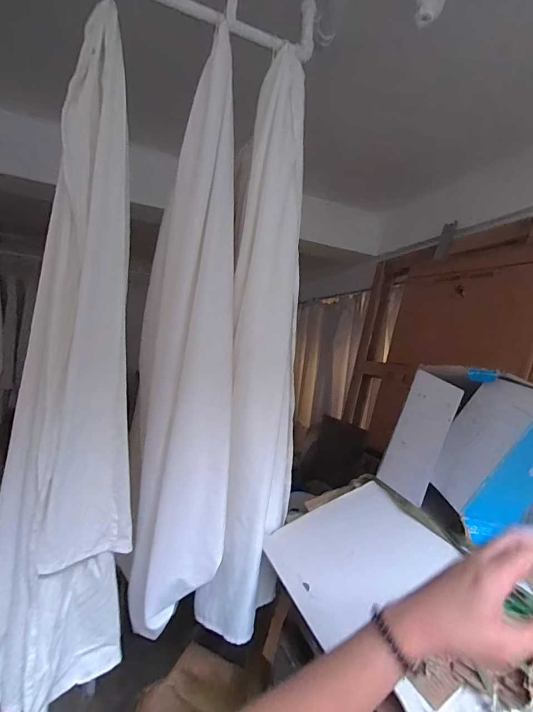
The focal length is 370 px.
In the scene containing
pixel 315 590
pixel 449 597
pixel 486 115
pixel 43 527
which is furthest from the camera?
pixel 486 115

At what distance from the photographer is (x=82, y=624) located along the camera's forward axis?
0.720m

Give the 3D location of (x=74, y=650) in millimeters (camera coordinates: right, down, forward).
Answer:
(-370, 568, 712)

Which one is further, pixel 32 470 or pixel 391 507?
pixel 391 507

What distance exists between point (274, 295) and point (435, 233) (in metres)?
2.227

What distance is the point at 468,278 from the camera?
192.5 cm

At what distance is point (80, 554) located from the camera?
66.2 centimetres

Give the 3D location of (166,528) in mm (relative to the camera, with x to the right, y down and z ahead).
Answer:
(-208, 356, 763)

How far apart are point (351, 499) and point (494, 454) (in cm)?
32.7

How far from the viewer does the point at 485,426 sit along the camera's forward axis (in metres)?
0.800

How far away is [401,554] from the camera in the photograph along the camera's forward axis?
0.748 metres

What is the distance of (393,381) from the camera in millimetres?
2184

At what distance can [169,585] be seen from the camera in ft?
2.501

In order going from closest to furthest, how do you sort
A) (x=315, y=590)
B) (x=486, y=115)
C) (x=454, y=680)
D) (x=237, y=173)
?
(x=454, y=680) < (x=315, y=590) < (x=237, y=173) < (x=486, y=115)

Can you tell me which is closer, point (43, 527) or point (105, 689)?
point (43, 527)

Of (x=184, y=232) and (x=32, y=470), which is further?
(x=184, y=232)

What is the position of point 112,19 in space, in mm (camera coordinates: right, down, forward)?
(-293, -639, 701)

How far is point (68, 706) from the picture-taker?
166.9cm

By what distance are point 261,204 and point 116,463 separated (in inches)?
24.20

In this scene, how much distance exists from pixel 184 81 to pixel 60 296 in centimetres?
66.1

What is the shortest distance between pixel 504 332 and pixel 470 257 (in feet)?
1.992

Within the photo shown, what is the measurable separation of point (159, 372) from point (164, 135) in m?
0.602

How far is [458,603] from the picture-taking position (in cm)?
32.7
